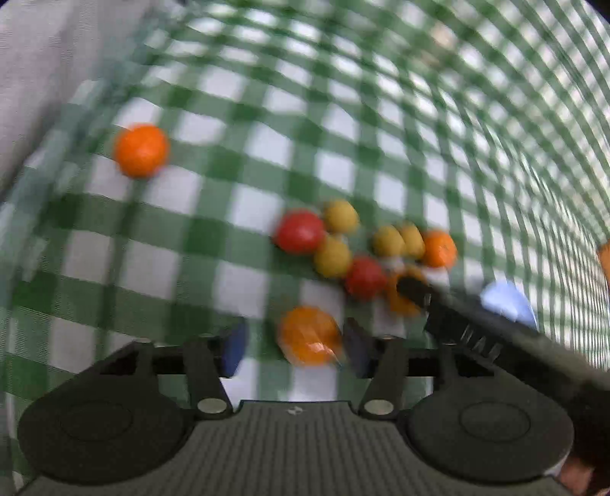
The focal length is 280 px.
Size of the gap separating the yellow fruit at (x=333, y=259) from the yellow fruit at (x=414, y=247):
65 mm
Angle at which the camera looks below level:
61°
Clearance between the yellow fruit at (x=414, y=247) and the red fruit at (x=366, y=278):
46 mm
